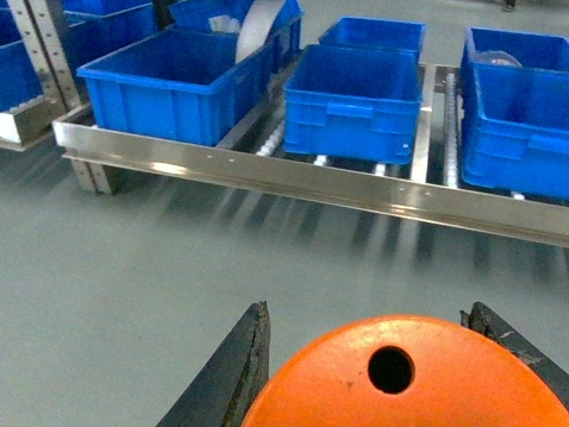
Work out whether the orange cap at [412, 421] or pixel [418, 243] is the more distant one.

Comparing pixel [418, 243] and the orange cap at [412, 421], the more distant object is pixel [418, 243].

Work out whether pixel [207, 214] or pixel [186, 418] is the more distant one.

Comparing pixel [186, 418] and pixel [207, 214], the more distant object is pixel [207, 214].

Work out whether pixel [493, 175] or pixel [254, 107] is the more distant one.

Comparing pixel [254, 107] and pixel [493, 175], the more distant object is pixel [254, 107].

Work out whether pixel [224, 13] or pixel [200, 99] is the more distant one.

Comparing pixel [200, 99] and pixel [224, 13], the more distant object is pixel [224, 13].

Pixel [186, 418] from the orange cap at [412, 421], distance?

Taking depth into account, pixel [186, 418] and the orange cap at [412, 421] are 0.1 ft apart.

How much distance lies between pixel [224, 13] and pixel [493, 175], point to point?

The distance separating pixel [224, 13] and pixel [493, 175] is roughly 3.2 ft.

